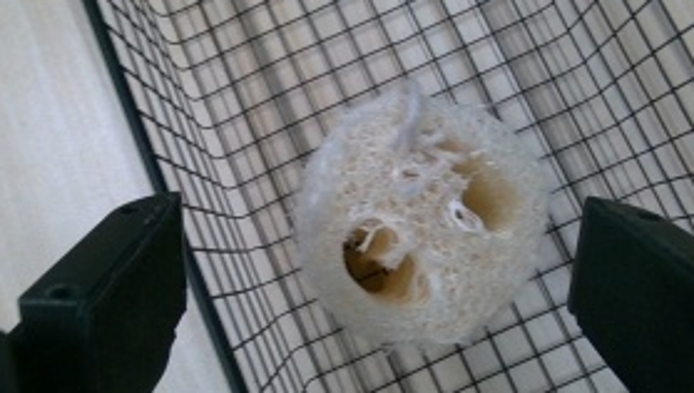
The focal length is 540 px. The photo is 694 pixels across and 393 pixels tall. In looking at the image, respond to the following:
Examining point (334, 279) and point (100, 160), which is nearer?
point (334, 279)

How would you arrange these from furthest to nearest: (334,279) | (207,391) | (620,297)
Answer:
(207,391) > (334,279) > (620,297)

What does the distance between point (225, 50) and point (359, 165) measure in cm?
12.0

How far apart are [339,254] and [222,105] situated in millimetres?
114

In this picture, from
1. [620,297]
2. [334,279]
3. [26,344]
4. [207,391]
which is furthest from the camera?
[207,391]

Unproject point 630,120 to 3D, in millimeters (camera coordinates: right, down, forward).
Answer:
(109, -29, 211)

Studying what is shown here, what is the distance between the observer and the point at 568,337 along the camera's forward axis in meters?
0.20

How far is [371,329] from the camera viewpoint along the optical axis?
13.1cm

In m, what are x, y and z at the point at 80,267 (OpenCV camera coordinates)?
(-0.035, 0.009, 0.069)

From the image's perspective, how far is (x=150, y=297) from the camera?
80 millimetres

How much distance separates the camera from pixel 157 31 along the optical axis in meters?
0.22

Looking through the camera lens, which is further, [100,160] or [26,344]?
[100,160]

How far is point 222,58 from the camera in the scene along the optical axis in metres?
0.22

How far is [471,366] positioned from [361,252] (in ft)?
0.32

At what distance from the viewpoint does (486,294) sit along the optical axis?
13.3cm

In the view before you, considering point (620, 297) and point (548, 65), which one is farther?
point (548, 65)

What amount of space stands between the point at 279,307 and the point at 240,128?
0.07m

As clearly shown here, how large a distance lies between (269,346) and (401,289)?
0.09 metres

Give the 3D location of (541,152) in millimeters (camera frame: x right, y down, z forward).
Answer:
(75, -17, 211)

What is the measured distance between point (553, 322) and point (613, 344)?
12.4 cm

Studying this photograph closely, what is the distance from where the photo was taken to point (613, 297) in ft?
0.29

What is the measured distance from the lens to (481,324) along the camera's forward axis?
134 millimetres

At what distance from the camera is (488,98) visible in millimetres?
213
